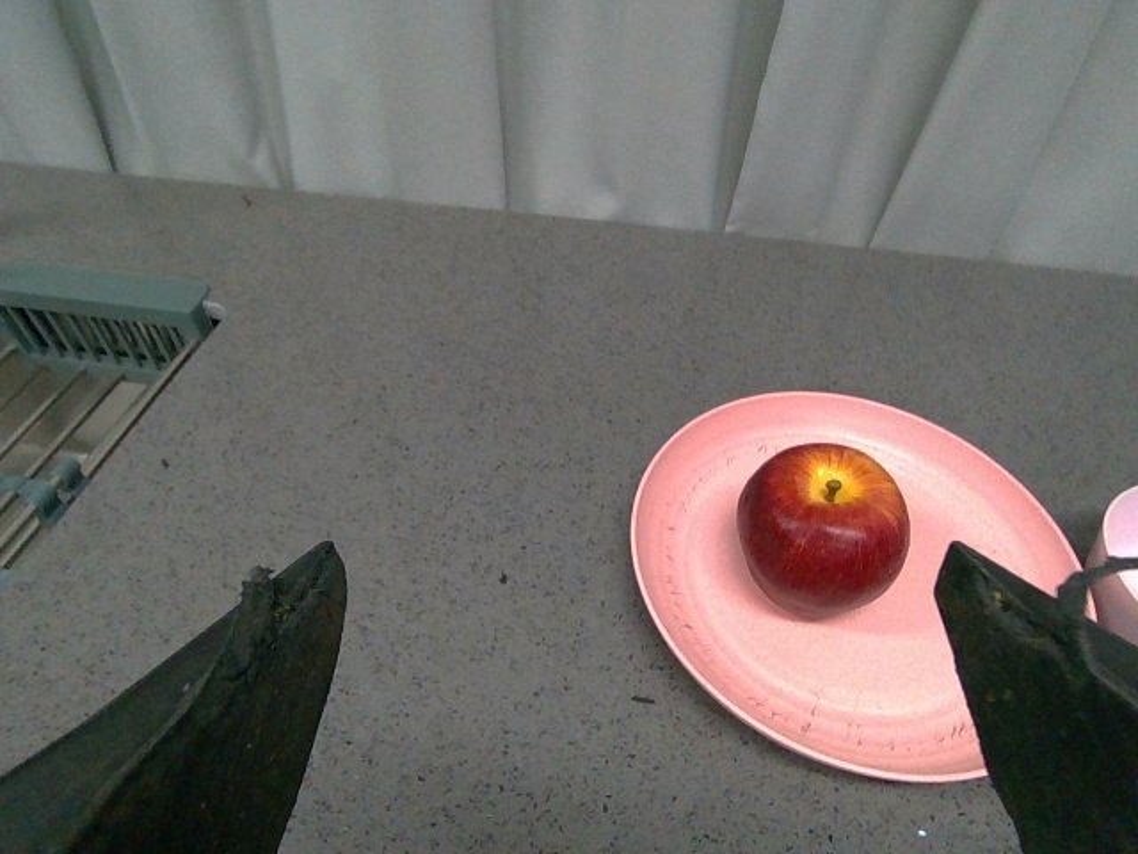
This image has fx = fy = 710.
- Need to know the nearer one: the grey-green slotted rack or the plate.
(A) the plate (B) the grey-green slotted rack
- A
- To pick up the apple, how wide is it across?
(A) 62cm (B) 31cm (C) 15cm (D) 8cm
- D
